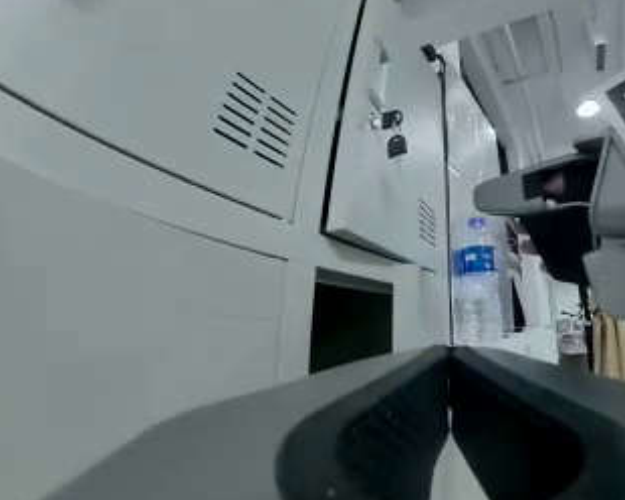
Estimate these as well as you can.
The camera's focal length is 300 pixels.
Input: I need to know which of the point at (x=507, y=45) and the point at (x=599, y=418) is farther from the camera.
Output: The point at (x=507, y=45).
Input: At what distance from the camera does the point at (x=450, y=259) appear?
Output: 48.3 cm.
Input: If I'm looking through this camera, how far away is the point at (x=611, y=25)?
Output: 223.6 cm.
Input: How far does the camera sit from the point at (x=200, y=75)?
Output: 20.9 cm.
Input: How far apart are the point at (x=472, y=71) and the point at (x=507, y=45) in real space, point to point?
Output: 66.3 cm.
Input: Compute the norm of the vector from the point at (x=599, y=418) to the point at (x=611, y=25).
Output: 573.9 cm.
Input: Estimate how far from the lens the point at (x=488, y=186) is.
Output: 18.9 cm.
